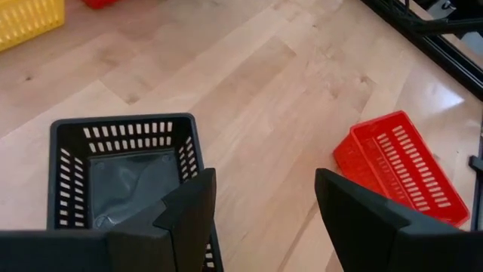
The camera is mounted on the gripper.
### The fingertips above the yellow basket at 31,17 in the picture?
No.

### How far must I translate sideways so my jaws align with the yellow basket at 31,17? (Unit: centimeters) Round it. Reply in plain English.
The horizontal offset in the image from the tool tip to the yellow basket at 31,17 is 22 cm left.

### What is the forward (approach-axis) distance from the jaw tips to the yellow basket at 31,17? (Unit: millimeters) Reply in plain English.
The approach-axis offset between the TCP and the yellow basket at 31,17 is 169 mm.

